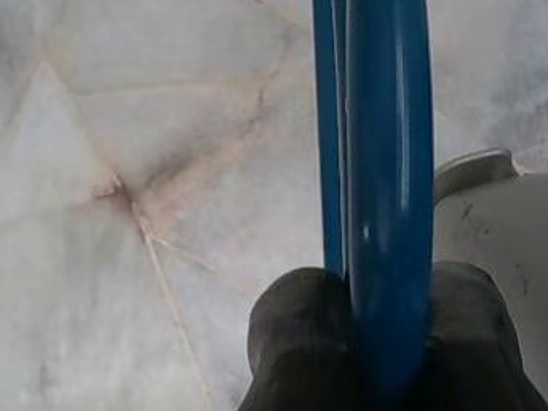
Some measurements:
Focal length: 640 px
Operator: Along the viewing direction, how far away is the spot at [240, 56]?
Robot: 55.8 centimeters
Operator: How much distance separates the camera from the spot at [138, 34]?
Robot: 56.9 centimeters
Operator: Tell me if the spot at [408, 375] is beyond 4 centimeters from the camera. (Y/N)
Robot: Y
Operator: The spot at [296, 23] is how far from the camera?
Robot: 54.6 centimeters
